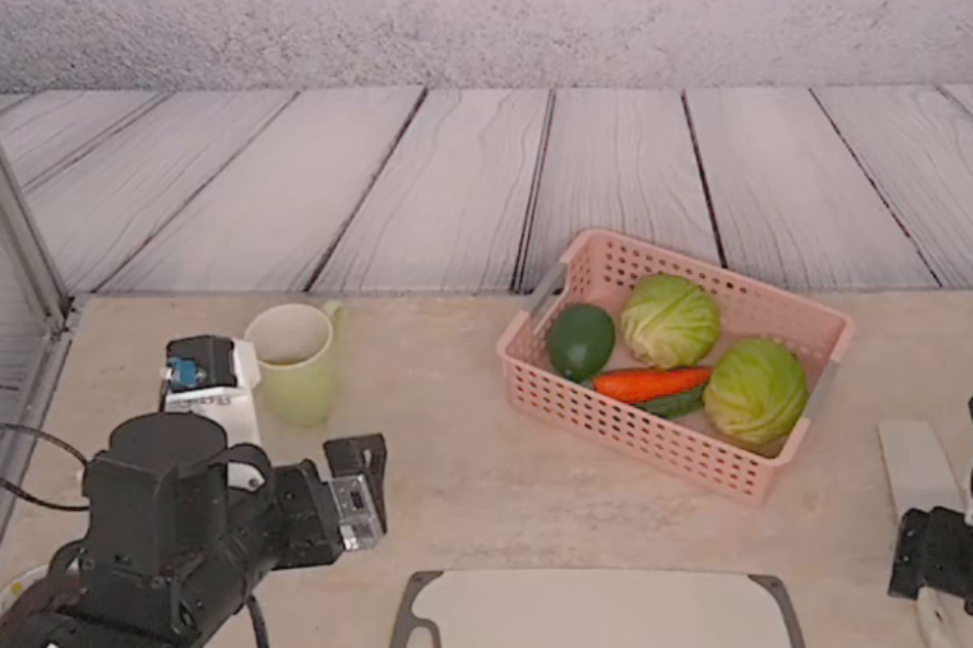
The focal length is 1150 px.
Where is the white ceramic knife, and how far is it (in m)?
(920, 478), 1.082 m
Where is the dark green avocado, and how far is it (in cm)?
(579, 343), 114.9 cm
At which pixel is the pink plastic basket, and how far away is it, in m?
(594, 269), 1.216 m
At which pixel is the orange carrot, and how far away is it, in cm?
(626, 387), 112.8 cm
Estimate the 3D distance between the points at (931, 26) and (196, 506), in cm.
80.3
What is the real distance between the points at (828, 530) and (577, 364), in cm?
28.4
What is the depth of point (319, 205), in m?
1.188
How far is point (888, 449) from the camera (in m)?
1.113
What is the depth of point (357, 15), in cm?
102.2
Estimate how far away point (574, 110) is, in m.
1.095
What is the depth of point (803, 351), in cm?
115.5
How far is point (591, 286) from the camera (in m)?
1.222
